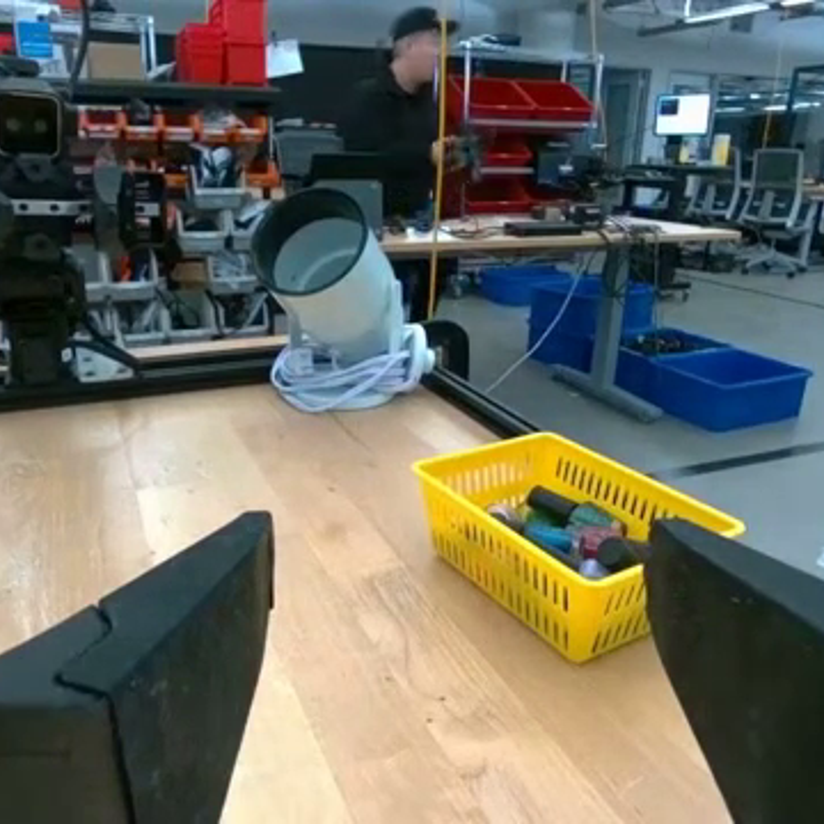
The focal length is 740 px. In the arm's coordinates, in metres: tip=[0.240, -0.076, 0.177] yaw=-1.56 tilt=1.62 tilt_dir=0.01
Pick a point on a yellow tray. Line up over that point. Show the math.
Yellow tray: pixel (584, 614)
Going straight down, the gripper lands: below the picture
Gap right in the picture ≈ 0.084 m
Gap up in the picture ≈ 0.200 m
Picture right, in the arm's axes = (cos(yaw), sin(yaw)) = (cos(-1.56), sin(-1.56)) = (0.011, -1.000)
Picture up, in the arm's axes = (-sin(yaw), cos(yaw)) = (1.000, 0.011)
Move = gap right · picture right + gap up · picture up = 0.084 · (0.011, -1.000) + 0.200 · (1.000, 0.011) = (0.201, -0.082) m
Goal = tip + move = (0.240, -0.076) + (0.201, -0.082) = (0.441, -0.158) m
Distance to move = √(0.201² + (-0.082)²) = 0.217 m
Already lined up (within 0.02 m)? 0.217 ≥ 0.02, so no
